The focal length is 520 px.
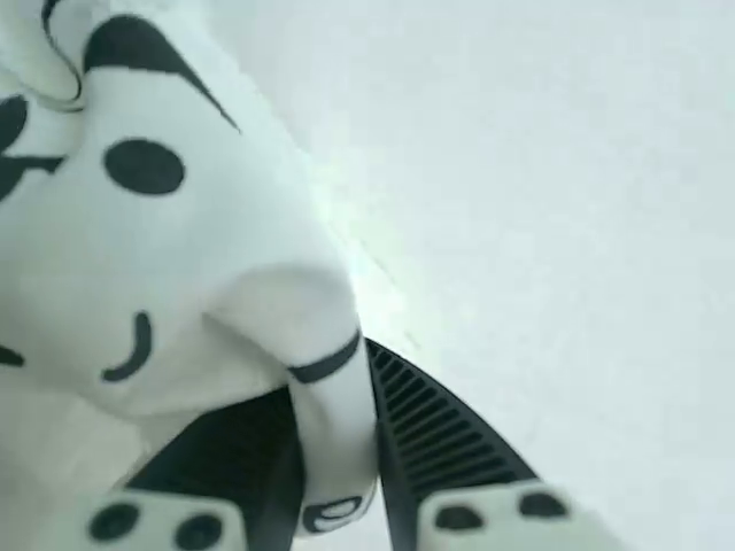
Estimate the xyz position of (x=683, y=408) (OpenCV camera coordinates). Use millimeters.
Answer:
(130, 56, 221)

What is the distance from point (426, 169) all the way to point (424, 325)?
2.43 inches

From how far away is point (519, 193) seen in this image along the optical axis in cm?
19.5

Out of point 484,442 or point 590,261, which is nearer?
point 484,442

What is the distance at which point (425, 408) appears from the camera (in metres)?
0.107

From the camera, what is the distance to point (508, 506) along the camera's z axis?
77 millimetres

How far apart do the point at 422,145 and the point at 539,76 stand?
4.7 cm

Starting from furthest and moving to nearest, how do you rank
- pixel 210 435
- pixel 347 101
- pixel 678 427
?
pixel 678 427, pixel 347 101, pixel 210 435

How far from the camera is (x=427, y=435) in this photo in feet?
0.328

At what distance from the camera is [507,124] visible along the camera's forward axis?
0.616 feet

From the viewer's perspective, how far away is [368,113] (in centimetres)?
18.6

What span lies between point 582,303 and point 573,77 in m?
0.085

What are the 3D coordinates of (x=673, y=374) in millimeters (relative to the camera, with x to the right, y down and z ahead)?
(123, 41, 217)

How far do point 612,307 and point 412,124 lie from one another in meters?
0.107

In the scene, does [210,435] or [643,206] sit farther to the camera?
[643,206]

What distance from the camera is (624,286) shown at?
0.205 m

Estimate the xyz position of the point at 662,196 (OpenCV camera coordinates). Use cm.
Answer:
(10.7, -3.0, 19.6)

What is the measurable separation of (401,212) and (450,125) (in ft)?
0.119

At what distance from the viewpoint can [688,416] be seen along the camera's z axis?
0.222 metres

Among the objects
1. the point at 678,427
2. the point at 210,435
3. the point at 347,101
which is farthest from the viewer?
the point at 678,427

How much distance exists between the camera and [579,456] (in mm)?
226

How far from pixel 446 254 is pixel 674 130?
0.094 metres

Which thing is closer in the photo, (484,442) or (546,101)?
(484,442)
